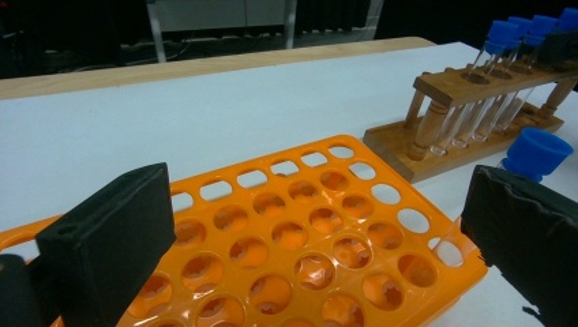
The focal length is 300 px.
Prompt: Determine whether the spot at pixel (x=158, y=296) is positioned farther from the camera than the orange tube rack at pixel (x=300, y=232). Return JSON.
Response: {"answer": false}

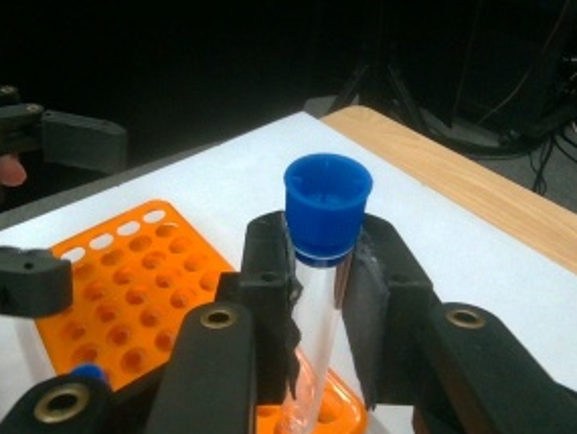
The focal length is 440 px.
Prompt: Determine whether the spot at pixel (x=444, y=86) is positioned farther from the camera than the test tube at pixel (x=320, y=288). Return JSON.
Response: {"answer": true}

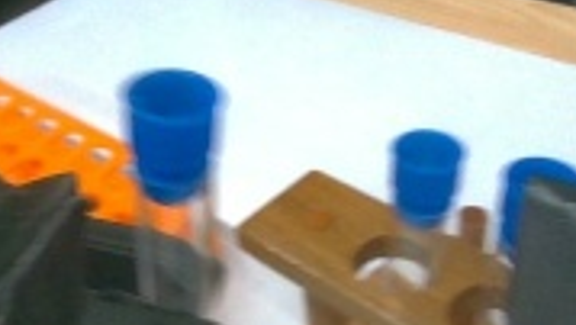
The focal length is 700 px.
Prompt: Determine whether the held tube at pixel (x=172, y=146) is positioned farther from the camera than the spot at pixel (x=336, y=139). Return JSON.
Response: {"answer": false}

